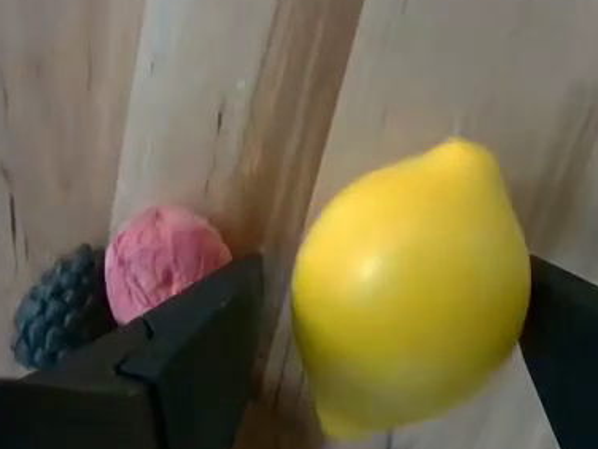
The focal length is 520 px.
Operator: Starting your eye at the blackberry in the image and moving it to the yellow toy lemon, does your gaze move left or right?
Robot: Right
Operator: Relative to the blackberry, does the gripper go toward or away from it when sliding slightly left in the camera's view?
Robot: Toward
